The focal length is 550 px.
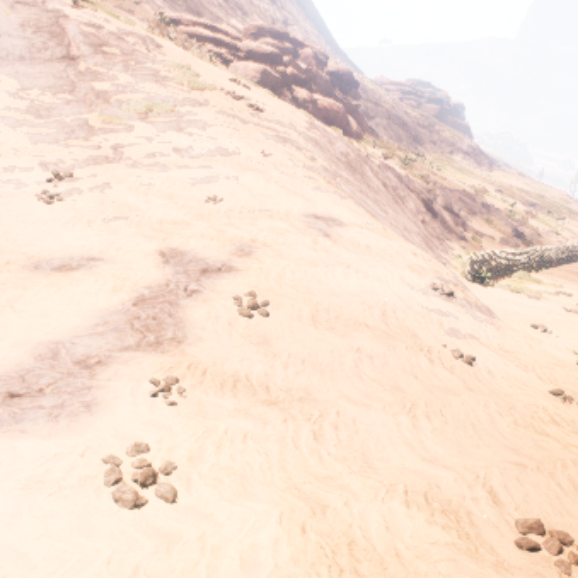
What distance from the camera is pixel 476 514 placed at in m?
5.10

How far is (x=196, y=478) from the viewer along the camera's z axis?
503 cm

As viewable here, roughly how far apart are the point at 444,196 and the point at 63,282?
25518mm

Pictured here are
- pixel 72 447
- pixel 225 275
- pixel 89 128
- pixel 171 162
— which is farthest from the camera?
pixel 89 128

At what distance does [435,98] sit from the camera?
66.6m

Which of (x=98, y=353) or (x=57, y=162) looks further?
(x=57, y=162)

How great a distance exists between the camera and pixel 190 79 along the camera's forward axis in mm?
18511

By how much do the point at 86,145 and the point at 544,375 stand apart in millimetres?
11977

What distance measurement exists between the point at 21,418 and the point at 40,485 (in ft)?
3.52

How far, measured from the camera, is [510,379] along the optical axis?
9.08m

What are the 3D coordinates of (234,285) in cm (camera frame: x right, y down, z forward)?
(-90, -2, 942)

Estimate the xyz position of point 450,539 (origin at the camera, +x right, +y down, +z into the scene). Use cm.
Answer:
(147, 228, 466)

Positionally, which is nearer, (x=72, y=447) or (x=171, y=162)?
(x=72, y=447)

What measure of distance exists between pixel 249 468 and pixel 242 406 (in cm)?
111

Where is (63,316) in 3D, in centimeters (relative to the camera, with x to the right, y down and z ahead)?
(-310, 42, 782)

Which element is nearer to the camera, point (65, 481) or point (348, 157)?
point (65, 481)

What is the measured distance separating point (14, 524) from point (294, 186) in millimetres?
11192

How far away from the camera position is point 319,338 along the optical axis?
8224mm

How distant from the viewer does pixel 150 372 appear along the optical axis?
6.74 meters

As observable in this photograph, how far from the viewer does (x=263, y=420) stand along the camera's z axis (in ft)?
20.0

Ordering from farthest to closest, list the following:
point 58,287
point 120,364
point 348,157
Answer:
point 348,157 → point 58,287 → point 120,364

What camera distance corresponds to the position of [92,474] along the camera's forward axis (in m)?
4.88

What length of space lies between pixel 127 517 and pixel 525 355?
8.97 metres
